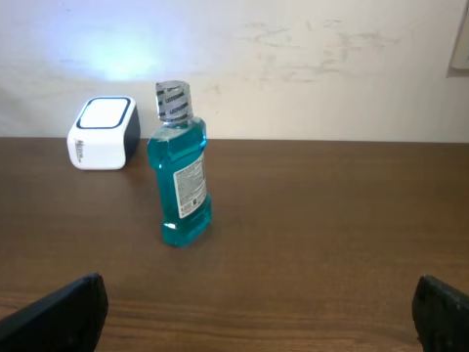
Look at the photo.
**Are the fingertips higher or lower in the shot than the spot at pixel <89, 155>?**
The fingertips are lower in the shot.

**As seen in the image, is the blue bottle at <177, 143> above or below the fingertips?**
The blue bottle at <177, 143> appears above the fingertips in the image.

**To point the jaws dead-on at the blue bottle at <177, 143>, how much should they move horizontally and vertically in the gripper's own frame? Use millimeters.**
It's 78 mm left and 26 mm down in the gripper's frame.

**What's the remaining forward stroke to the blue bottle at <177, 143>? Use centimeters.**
Still 21.4 cm.

